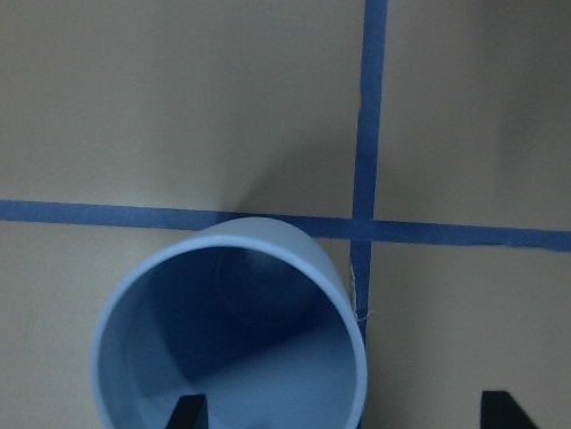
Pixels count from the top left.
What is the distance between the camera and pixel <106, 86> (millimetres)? 246 mm.
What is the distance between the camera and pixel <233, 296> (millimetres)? 250 mm.
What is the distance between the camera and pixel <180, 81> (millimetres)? 243 mm.
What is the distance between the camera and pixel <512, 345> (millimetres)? 251 mm.
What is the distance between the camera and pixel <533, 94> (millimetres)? 235 mm.
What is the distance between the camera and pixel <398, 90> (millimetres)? 238 mm.
